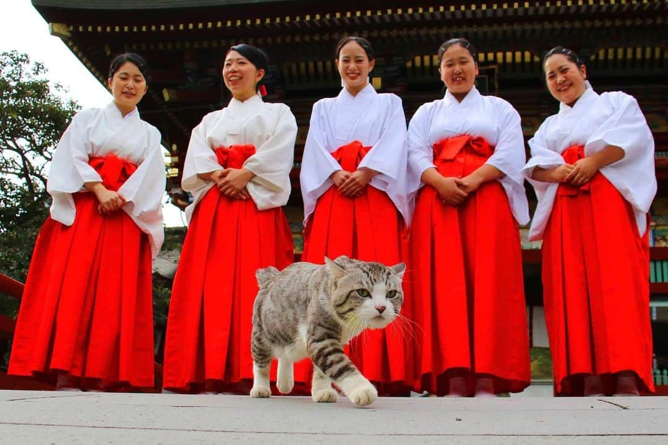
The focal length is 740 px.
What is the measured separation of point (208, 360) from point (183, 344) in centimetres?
27

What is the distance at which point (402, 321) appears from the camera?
4.41 metres

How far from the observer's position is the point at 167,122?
10312mm

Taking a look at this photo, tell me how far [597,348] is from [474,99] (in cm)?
171

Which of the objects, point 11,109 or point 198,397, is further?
point 11,109

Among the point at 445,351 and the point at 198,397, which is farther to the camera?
the point at 445,351

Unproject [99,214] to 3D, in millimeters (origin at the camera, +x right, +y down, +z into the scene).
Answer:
(-1579, -54, 4996)

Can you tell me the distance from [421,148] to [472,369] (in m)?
1.42

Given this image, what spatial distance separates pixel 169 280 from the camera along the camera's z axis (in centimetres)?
1222

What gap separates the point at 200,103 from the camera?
379 inches

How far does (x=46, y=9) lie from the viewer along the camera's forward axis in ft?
28.7

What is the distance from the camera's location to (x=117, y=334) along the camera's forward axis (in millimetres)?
4820

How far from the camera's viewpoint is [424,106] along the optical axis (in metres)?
4.93

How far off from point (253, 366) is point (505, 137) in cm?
220

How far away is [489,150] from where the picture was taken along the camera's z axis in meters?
4.62

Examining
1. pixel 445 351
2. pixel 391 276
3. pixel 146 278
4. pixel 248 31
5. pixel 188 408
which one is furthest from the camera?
pixel 248 31

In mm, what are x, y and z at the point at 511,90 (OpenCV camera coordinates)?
(2269, -1687, 9484)

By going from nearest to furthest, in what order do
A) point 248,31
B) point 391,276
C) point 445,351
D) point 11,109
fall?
1. point 391,276
2. point 445,351
3. point 248,31
4. point 11,109

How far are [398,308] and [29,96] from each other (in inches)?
451

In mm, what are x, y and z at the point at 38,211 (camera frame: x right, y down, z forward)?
(-4690, -177, 11766)

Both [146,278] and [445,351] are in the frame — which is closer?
[445,351]

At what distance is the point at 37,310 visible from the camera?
195 inches

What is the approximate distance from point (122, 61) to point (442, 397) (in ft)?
10.4
